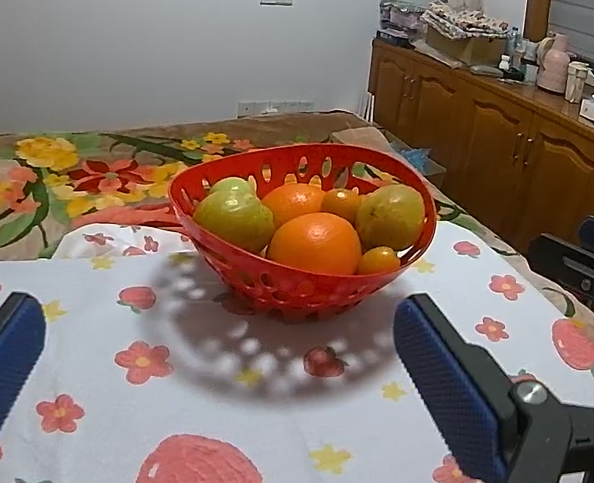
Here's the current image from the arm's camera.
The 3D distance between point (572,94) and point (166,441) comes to 184.3 cm.
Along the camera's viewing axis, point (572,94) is 148.7 cm out.
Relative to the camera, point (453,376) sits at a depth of 9.3 cm.
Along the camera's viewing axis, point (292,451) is 28.5 cm out.
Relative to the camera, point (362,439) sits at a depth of 30.1 cm.
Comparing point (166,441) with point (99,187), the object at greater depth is point (99,187).
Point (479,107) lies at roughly 168.7 cm from the camera.
